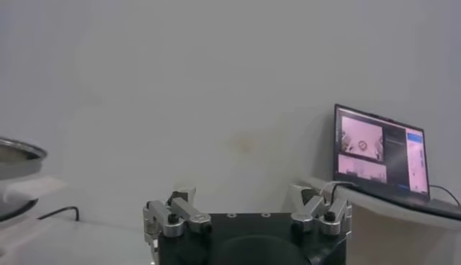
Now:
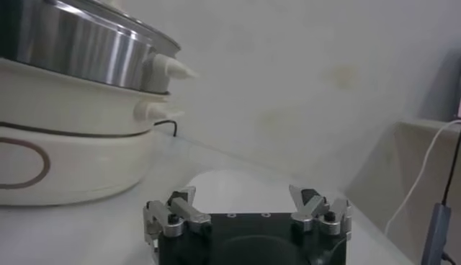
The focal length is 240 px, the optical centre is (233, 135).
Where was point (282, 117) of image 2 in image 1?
[192, 186]
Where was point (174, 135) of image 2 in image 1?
[77, 220]
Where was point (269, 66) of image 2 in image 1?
[174, 139]
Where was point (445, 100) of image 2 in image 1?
[331, 155]
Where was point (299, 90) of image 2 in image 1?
[206, 159]
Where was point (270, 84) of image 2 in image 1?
[177, 156]
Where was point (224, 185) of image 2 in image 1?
out of view
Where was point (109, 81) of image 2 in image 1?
out of view
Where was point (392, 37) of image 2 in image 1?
[281, 106]
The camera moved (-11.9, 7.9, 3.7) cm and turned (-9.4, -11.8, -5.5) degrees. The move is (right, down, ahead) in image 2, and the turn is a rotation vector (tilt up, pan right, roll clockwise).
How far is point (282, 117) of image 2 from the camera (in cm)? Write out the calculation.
Same point in image 1: (192, 186)
Lens distortion: small
With the camera's turn undone = (192, 186) rotated by (9.4, 11.8, 5.5) degrees = (240, 144)
Shift in x = 240 − 282 = -42 px
Pixels from centre = 240 − 233 = 7 px
Depth = (focal length × move right − pixels from centre × move ahead) ÷ shift = (240 × (-11.9) − 7 × 3.7) ÷ (-42) = (-2856 − 25.9) ÷ (-42) = -2881.9 ÷ (-42) = 68.6 cm
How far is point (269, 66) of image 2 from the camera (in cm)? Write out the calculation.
Same point in image 1: (174, 139)
Lens distortion: small
With the camera's turn undone = (174, 139) rotated by (9.4, 11.8, 5.5) degrees = (226, 96)
Shift in x = 226 − 269 = -43 px
Pixels from centre = 226 − 233 = -7 px
Depth = (focal length × move right − pixels from centre × move ahead) ÷ shift = (240 × (-11.9) − (-7) × 3.7) ÷ (-43) = (-2856 − (-25.9)) ÷ (-43) = -2830.1 ÷ (-43) = 65.8 cm
